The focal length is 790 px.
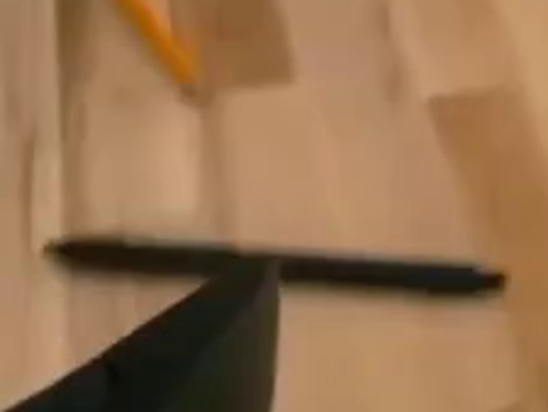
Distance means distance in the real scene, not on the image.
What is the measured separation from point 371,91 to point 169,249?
96 millimetres

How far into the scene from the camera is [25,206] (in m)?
0.278

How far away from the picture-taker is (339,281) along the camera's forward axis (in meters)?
0.255

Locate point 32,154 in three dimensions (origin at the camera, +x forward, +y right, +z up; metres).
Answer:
(0.290, -0.082, 0.018)

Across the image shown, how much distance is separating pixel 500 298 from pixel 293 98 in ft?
0.350

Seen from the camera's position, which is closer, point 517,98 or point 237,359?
point 237,359

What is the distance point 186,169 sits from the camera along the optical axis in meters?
0.283

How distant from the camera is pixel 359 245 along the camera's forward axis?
263mm

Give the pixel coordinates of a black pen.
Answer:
(281,266)

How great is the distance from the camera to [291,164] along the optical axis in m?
0.282

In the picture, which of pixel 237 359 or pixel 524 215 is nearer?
pixel 237 359

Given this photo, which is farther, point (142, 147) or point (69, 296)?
point (142, 147)

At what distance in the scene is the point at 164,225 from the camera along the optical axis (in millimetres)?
271

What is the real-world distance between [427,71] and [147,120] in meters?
0.107

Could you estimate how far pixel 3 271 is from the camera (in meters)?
0.265

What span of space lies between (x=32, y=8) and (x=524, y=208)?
0.685 ft

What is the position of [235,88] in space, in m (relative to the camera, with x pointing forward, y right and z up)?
(0.301, -0.013, 0.044)

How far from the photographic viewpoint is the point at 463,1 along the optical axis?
12.64 inches
